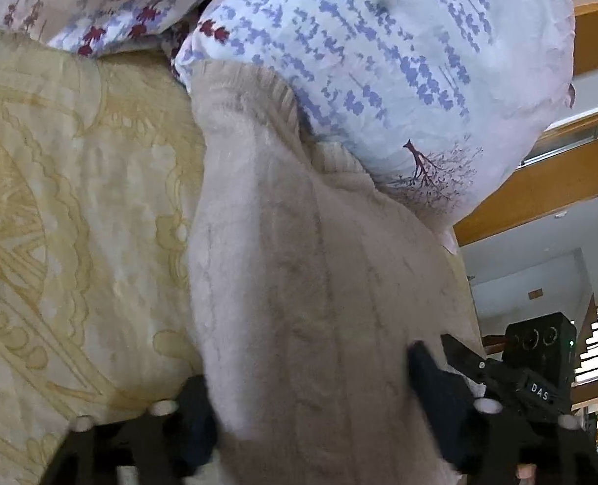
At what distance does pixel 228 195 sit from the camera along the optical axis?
100mm

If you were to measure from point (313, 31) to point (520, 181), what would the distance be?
1.667 meters

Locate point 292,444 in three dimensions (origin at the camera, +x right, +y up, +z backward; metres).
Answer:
(-0.003, -0.059, -0.074)

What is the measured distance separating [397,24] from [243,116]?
4.23 inches

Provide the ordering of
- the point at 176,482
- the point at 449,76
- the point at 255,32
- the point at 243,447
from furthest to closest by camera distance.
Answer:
1. the point at 449,76
2. the point at 255,32
3. the point at 243,447
4. the point at 176,482

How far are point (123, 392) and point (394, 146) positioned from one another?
0.211 meters

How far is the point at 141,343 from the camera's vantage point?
9.2cm

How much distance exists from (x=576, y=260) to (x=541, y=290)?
806 mm

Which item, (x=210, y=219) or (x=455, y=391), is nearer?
(x=455, y=391)

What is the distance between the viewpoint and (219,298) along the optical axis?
0.089 meters

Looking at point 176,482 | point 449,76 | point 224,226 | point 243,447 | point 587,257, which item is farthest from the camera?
point 587,257

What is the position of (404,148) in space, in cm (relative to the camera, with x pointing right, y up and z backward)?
(7.5, 7.1, -20.4)

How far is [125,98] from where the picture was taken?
118 mm

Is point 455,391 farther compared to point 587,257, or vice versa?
point 587,257

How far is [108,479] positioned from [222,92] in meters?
0.150

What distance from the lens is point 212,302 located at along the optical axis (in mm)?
90

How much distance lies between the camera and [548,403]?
0.145 meters

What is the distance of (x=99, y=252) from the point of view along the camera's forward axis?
0.092 m

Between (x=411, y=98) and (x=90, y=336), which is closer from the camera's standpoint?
(x=90, y=336)

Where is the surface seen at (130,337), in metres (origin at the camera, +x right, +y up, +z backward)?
(-0.059, -0.031, -0.090)

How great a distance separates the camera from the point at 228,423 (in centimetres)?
7.5

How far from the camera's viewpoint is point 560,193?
3.737 ft

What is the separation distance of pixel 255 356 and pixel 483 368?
0.181 meters
